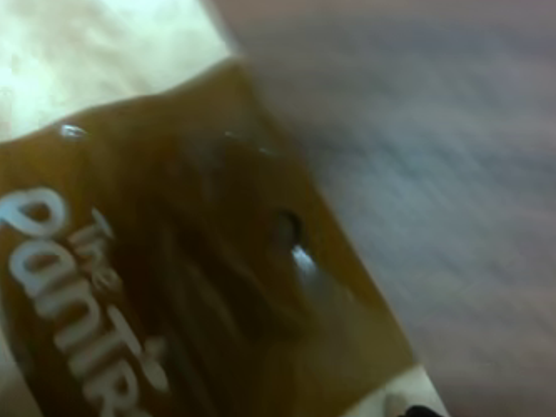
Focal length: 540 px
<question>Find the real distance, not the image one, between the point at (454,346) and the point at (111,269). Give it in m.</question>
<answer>0.064 meters</answer>
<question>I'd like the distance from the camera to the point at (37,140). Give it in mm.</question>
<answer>89 millimeters</answer>
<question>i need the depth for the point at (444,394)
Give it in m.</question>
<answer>0.105 meters</answer>
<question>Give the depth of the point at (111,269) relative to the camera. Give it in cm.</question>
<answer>8.6 centimeters</answer>
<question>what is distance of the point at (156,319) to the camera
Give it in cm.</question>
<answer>8.7 centimeters</answer>
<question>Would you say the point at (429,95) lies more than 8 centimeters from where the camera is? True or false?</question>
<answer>true</answer>
